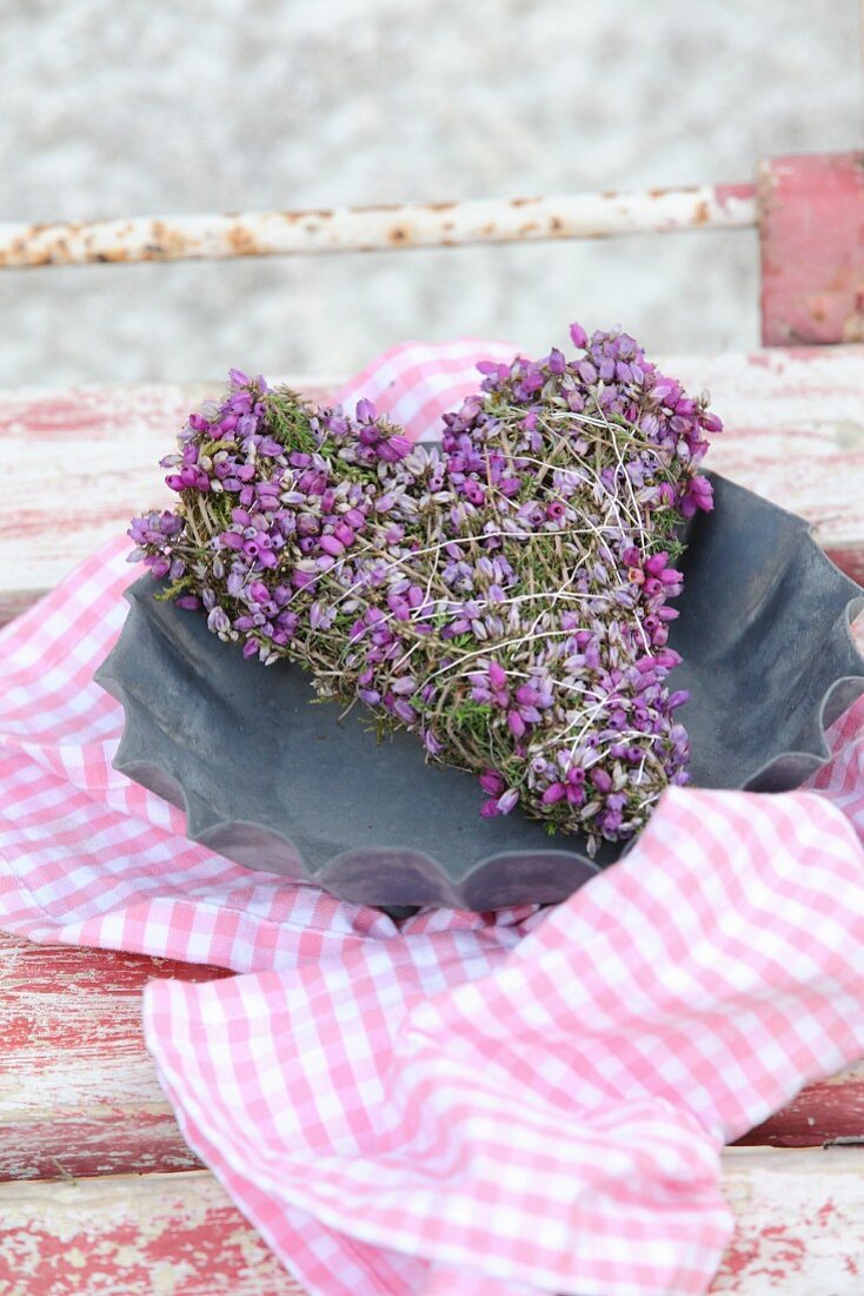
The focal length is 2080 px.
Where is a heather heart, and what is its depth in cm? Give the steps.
Pixel: (466, 569)
Edge pixels: (166, 465), (673, 652)
Span in the image = sqrt((673 - 166)^2 + (652 - 465)^2) = 540 px
True span: about 15.5 cm
Depth = focal length * true span / span in the image = 2080 * 15.5 / 540 = 59.7 cm
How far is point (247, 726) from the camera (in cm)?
62.8
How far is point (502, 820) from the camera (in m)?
0.59
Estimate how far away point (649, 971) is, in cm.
53.2
